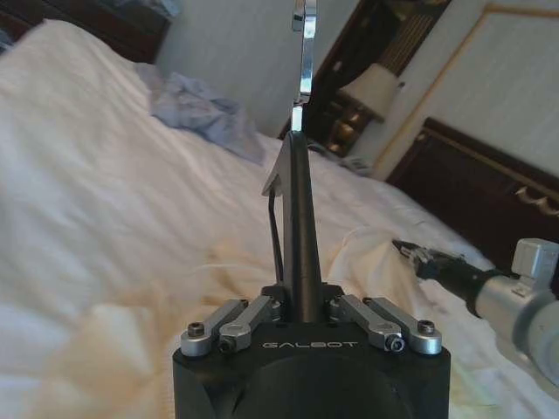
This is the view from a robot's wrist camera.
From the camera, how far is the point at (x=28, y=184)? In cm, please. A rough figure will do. Its depth is about 41 centimeters.
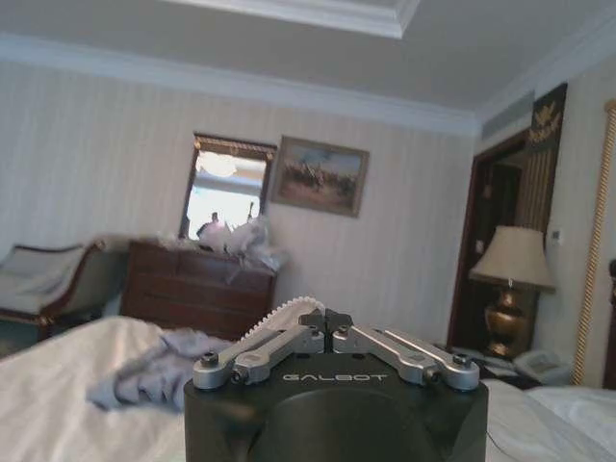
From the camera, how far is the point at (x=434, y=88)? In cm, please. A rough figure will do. Its depth is about 312 centimeters.
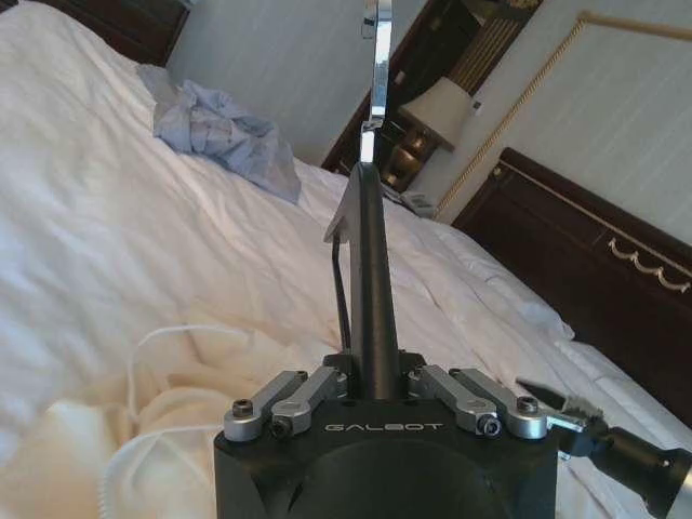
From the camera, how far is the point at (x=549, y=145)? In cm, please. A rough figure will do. Its depth is about 227 centimeters.
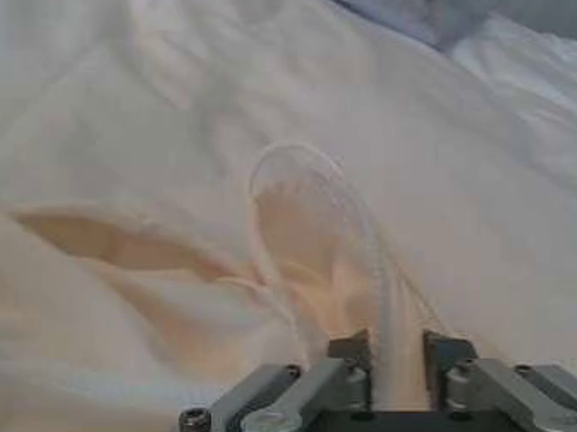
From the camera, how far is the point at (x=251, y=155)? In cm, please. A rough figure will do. Its depth is about 39 centimeters.
